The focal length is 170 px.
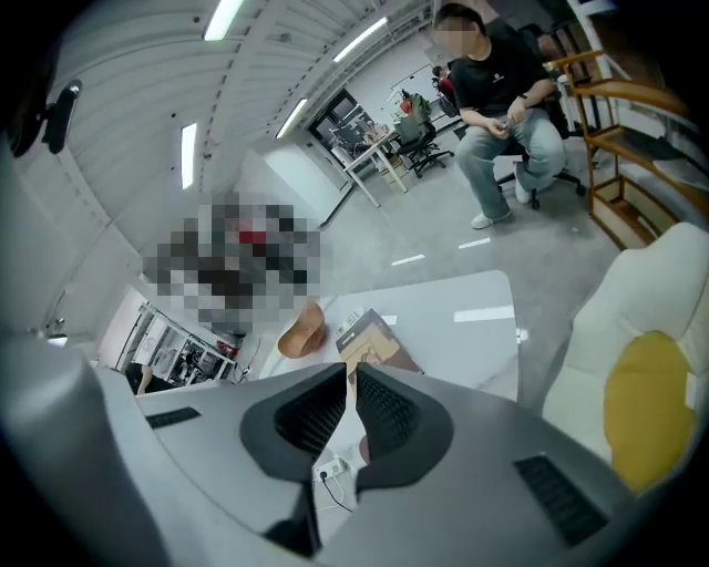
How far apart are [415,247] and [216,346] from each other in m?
3.952

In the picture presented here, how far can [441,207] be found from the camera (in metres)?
1.377

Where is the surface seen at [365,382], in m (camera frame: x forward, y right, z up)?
(0.094, 0.008, -0.063)

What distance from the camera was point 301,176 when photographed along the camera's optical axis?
3.748m

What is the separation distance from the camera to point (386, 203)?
2.325 meters

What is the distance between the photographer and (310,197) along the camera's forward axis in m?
3.865

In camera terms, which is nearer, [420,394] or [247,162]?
[420,394]

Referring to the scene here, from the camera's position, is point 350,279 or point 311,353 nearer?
point 311,353

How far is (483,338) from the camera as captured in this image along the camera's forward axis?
0.261 m

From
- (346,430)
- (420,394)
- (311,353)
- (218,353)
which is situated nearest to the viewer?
(420,394)

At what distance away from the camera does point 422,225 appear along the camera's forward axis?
1436 mm

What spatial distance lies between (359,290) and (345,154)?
1864 mm

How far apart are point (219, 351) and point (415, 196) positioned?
4.345m

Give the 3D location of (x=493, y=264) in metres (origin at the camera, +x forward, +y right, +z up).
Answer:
(0.754, 0.773, 0.090)

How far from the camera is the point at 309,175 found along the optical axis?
3.889m

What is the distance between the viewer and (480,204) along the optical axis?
2.665 ft

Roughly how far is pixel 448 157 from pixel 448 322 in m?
2.623
